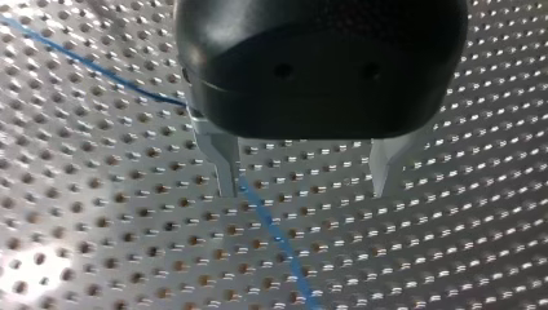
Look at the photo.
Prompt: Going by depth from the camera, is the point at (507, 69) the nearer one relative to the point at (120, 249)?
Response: no

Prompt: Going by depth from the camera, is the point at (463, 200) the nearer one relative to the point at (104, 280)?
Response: no

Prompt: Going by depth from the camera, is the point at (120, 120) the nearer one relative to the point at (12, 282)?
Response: no

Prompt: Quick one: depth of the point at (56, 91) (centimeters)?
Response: Approximately 29.6 cm.

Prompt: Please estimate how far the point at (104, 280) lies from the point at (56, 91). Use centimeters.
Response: About 14.7 cm apart.

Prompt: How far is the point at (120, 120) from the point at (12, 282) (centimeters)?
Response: Estimated: 12.9 cm.

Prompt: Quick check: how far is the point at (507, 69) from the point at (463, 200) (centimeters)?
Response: Around 14.2 cm.

